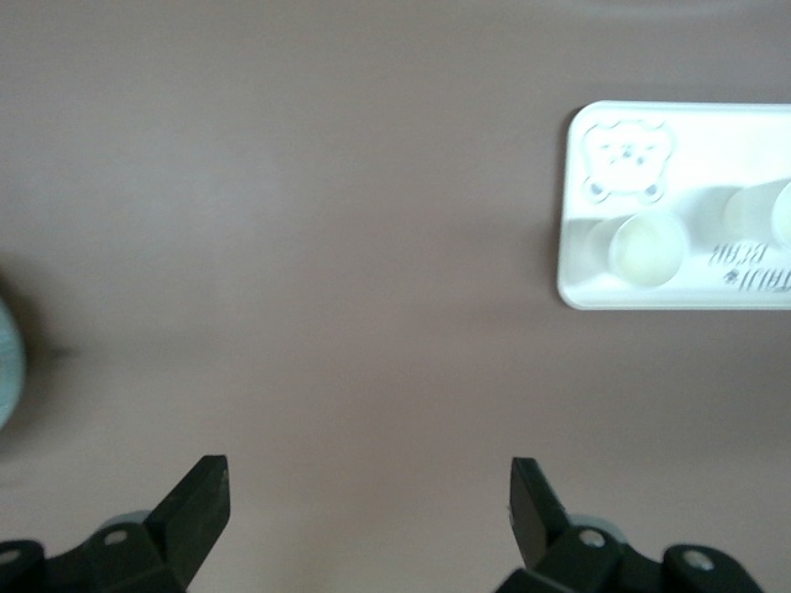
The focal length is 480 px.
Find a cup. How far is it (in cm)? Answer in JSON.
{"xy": [757, 213], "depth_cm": 48.3}
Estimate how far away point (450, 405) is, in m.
0.567
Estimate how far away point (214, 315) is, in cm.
53.6
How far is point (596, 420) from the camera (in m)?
0.578
